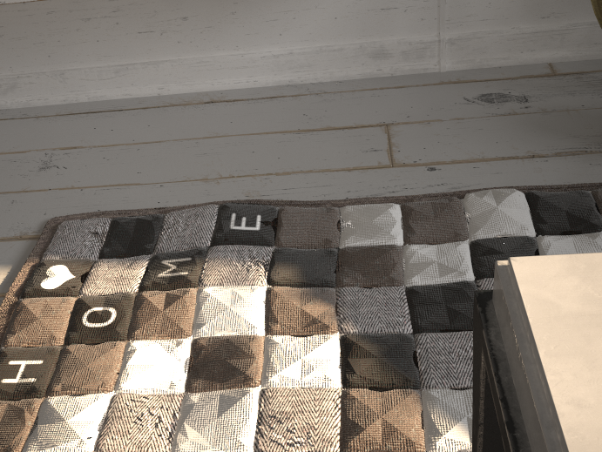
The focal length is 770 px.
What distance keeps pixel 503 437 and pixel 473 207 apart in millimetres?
915

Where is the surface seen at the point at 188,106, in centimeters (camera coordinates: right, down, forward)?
(-26, -28, 177)

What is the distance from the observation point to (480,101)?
5.44ft

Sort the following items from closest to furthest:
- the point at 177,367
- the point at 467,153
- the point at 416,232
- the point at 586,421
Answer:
the point at 586,421 < the point at 177,367 < the point at 416,232 < the point at 467,153

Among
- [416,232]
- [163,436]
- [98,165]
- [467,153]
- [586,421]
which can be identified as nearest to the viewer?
[586,421]

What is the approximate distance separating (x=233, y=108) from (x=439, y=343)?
33.3 inches

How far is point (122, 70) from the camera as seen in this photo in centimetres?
180

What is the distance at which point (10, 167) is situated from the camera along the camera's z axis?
163 centimetres

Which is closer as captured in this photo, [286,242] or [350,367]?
[350,367]

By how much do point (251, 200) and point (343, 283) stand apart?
292 mm

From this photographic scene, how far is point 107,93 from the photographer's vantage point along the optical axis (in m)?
1.83

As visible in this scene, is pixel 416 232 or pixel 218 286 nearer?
pixel 218 286

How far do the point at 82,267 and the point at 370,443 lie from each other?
60 cm

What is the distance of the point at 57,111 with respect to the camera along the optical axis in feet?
5.96

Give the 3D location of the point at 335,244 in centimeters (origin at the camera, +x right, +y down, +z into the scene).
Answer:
(6, 3, 130)

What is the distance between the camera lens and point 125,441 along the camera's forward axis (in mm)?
1000

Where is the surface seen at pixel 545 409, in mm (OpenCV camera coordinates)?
(125, 94, 405)

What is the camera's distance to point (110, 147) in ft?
5.43

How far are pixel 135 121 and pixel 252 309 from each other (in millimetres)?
732

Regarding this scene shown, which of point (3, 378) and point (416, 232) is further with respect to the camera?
point (416, 232)

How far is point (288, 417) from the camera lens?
101 centimetres

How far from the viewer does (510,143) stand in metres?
1.52

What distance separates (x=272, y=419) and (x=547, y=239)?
544 millimetres
